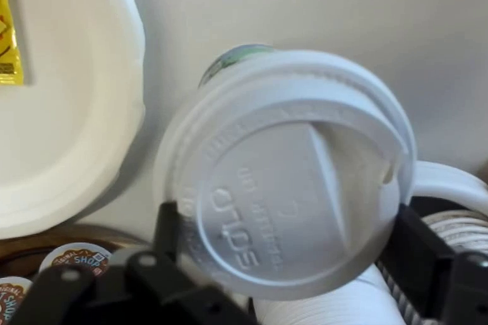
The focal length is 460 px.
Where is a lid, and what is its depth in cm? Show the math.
Location: (286, 169)
Edges: (177, 111), (389, 232)
Span in the image = √((389 - 177)² + (232 - 111)²) = 244 px
Real span ≈ 8.3 cm
Distance from the camera = focal length × real span / span in the image = 460 × 8.3 / 244 = 15.6 cm
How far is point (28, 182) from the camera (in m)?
0.31
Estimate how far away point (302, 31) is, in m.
0.27
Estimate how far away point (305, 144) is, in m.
0.14
